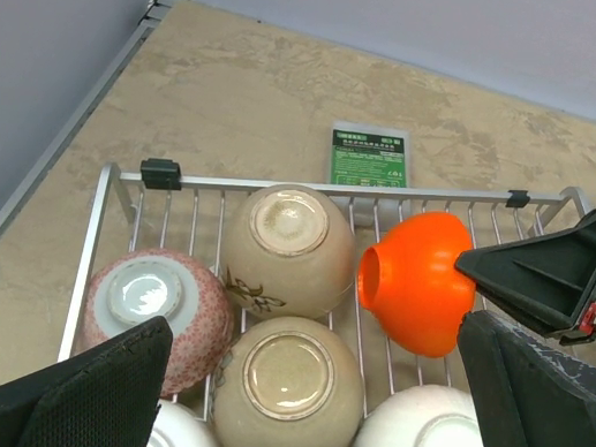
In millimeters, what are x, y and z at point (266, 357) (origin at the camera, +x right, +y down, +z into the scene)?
(-19, 87, 322)

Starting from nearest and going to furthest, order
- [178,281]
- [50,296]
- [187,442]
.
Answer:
[187,442] → [178,281] → [50,296]

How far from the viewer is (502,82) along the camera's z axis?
63.6 centimetres

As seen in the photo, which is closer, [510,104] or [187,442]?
[187,442]

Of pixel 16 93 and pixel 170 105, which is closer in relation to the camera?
pixel 16 93

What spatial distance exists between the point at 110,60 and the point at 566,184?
22.68 inches

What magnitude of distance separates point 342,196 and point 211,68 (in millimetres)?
264

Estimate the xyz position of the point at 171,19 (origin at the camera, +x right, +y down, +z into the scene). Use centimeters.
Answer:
(-15.9, -25.9, 65.5)

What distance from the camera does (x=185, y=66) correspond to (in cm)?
61.0

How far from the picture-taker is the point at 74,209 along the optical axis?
1.627 feet

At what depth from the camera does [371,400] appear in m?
0.412

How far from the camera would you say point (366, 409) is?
0.387 meters

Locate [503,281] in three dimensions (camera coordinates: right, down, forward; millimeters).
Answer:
(130, 37, 301)

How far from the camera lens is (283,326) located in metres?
0.339

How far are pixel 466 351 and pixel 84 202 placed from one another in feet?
1.461

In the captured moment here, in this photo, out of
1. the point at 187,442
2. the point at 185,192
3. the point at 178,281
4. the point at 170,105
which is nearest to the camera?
the point at 187,442

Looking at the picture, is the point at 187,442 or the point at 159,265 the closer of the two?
the point at 187,442

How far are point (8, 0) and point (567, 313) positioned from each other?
21.11 inches

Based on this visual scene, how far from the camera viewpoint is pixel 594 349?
0.445 metres

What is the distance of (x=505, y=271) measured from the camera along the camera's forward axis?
0.302m

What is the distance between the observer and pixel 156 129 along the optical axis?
1.819ft

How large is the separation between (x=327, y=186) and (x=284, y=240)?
96mm

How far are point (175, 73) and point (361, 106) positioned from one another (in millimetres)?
221
